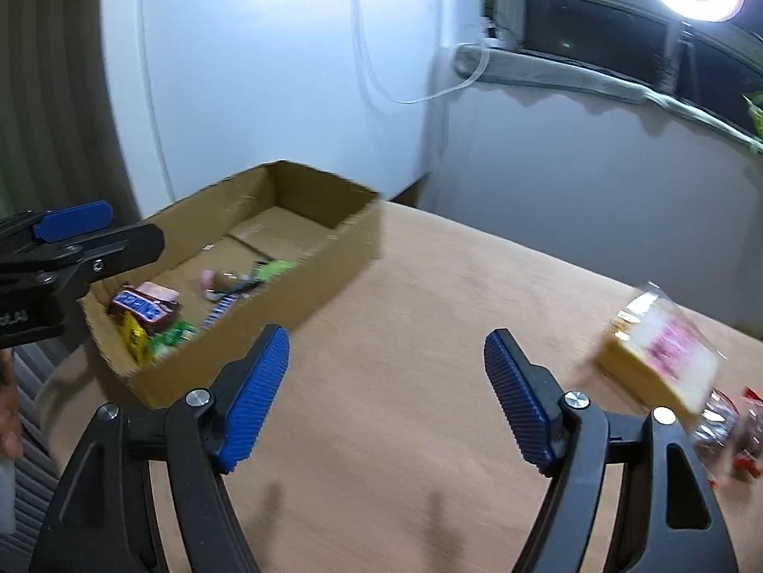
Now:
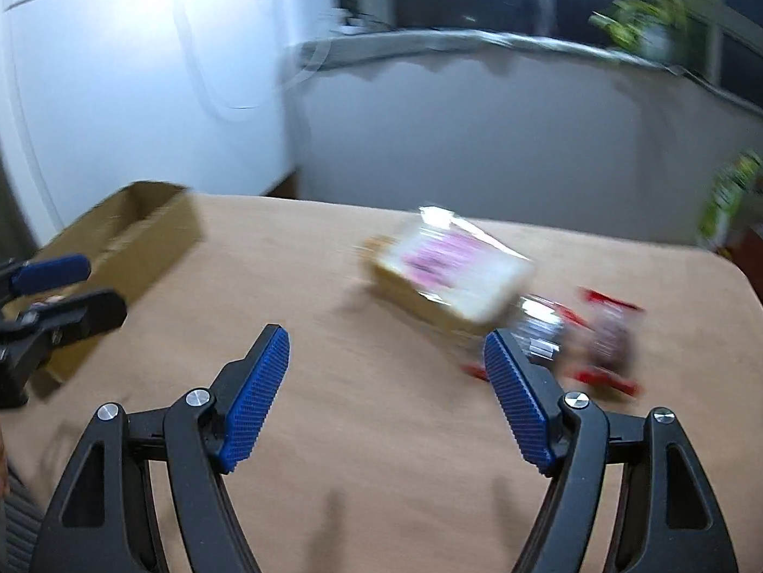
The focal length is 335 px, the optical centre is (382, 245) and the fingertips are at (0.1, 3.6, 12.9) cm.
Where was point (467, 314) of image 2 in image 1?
[688, 405]
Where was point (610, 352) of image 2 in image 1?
[757, 444]
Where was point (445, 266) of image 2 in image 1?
[672, 355]
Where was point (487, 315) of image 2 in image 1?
[699, 406]
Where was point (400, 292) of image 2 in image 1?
[631, 374]
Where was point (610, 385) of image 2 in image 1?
[746, 468]
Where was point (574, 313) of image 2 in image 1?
[736, 406]
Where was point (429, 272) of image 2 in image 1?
[660, 360]
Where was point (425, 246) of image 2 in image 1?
[660, 334]
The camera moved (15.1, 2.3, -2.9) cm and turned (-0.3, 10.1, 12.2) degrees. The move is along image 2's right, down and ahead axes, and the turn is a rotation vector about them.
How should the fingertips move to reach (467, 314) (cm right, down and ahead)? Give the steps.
In image 1: (688, 405)
Lens distortion: too large to triangulate
Estimated depth ≈ 20.4 cm
Right of the camera ≈ 5.4 cm
Down from the camera ≈ 4.4 cm
From the fingertips = (right, down, depth) − fingertips = (5.4, 4.4, 20.4) − (0.1, 3.6, 12.9) = (5.3, 0.8, 7.5) cm
Between the fingers? no
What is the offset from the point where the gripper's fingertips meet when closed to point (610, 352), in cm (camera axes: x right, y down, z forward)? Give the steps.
In image 1: (757, 444)
Lens distortion: too large to triangulate
Estimated depth ≈ 16.8 cm
Right of the camera ≈ 14.4 cm
Down from the camera ≈ 6.8 cm
From the fingertips = (right, down, depth) − fingertips = (14.4, 6.8, 16.8) − (0.1, 3.6, 12.9) = (14.3, 3.2, 3.9) cm
Between the fingers? no
